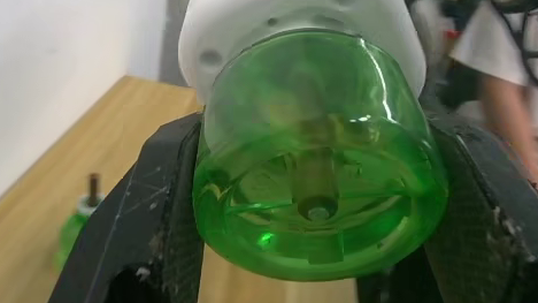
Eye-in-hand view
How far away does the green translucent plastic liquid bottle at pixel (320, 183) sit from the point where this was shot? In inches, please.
2.8in
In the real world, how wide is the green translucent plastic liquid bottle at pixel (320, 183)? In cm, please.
3.8cm
